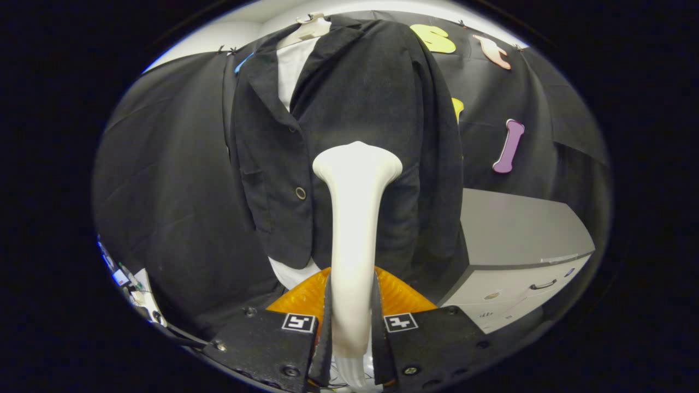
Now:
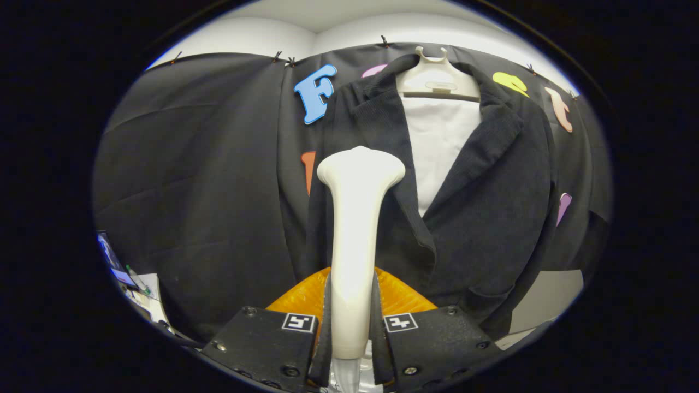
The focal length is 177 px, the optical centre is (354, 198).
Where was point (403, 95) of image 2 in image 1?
[281, 48]
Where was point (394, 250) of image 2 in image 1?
[272, 145]
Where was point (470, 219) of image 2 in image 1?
[322, 101]
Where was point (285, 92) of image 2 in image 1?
[228, 75]
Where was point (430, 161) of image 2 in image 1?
[289, 76]
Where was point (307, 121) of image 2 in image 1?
hidden
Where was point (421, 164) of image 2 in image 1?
[284, 80]
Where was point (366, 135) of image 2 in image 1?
[249, 76]
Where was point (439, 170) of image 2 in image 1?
[295, 79]
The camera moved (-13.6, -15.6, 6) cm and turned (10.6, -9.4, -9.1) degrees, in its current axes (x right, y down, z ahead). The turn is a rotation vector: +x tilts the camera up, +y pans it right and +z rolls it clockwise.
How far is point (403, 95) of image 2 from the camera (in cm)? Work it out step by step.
Same point in image 1: (281, 48)
Lens distortion: too large to triangulate
Depth by eye ~ 22.2 cm
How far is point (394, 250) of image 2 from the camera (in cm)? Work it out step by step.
Same point in image 1: (272, 145)
Lens distortion: too large to triangulate
Depth by eye ~ 24.0 cm
